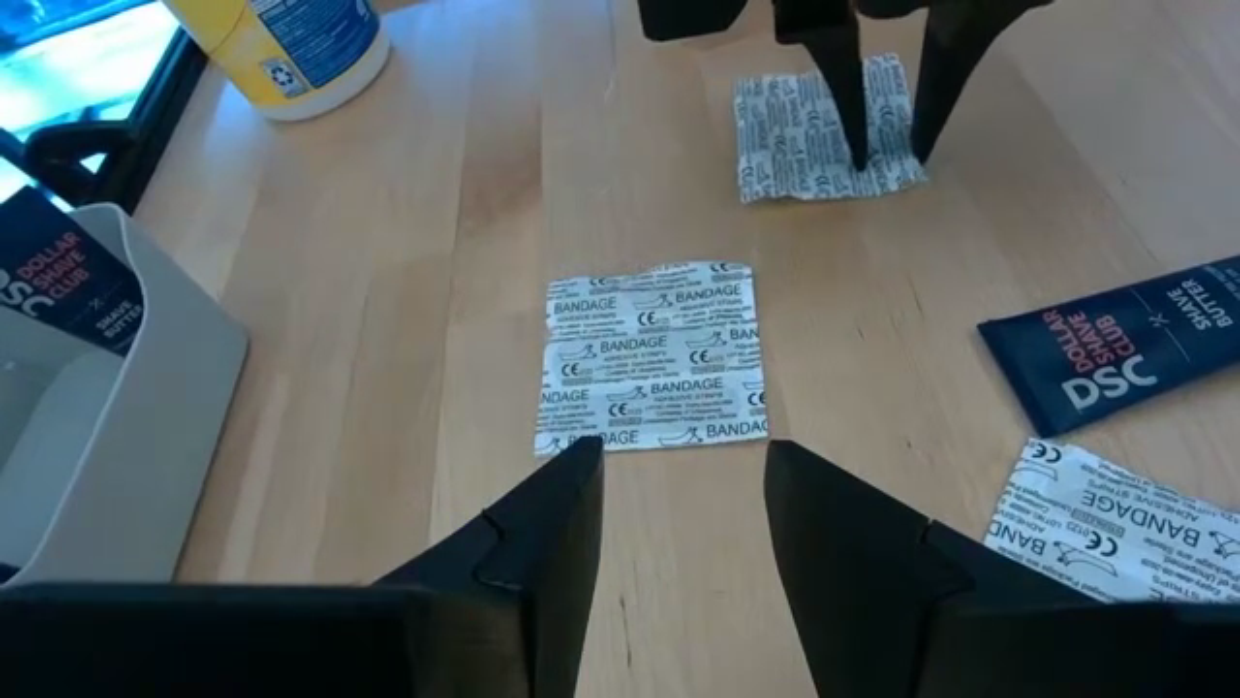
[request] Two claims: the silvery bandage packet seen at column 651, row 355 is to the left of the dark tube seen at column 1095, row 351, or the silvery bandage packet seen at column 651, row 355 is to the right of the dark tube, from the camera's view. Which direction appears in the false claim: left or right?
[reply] right
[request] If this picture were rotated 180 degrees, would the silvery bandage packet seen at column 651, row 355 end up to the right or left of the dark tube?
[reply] right
